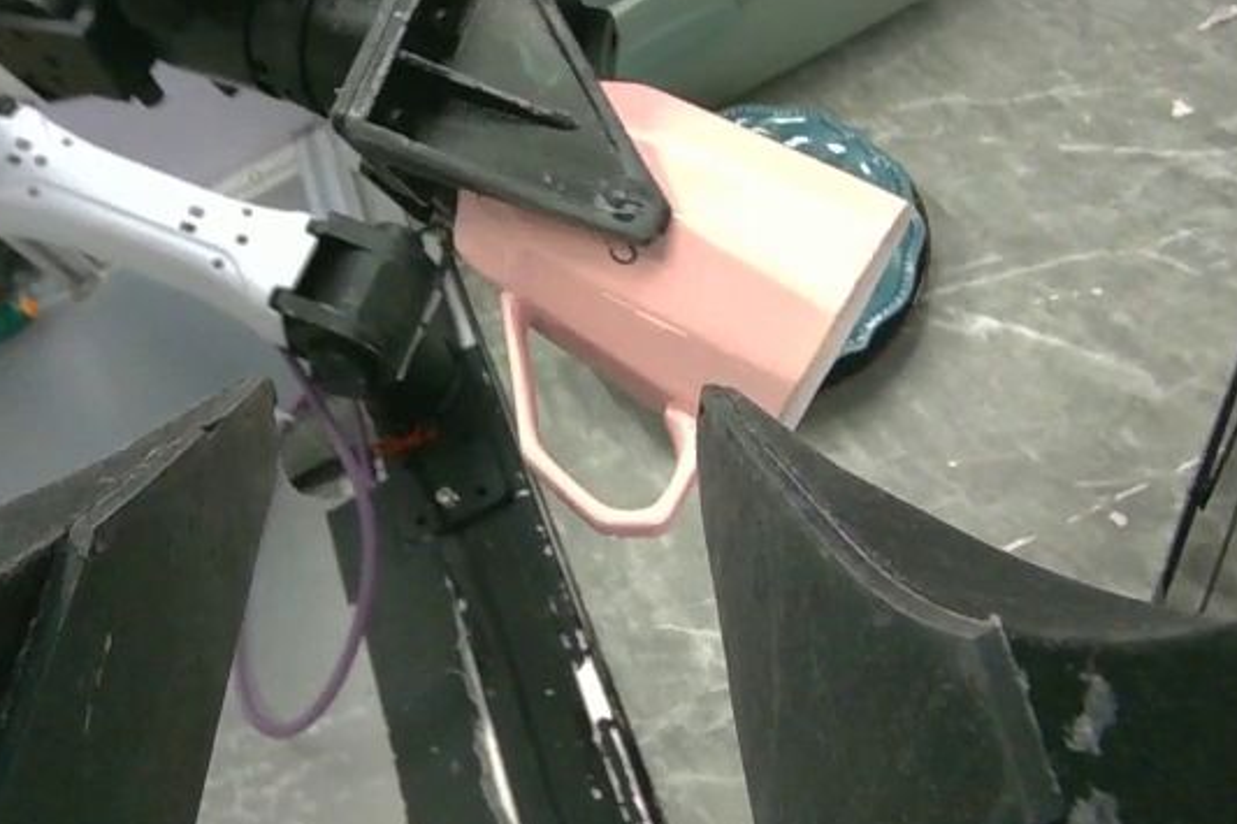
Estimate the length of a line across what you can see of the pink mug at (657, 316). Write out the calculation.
True size ≈ 10.7 cm
Edge pixels: (458, 210), (810, 397)
Size in the image = sqrt((810 - 458)^2 + (397 - 210)^2) = 399 px
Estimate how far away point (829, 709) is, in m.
0.084
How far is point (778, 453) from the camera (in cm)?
11.1
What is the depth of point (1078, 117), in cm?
60.3
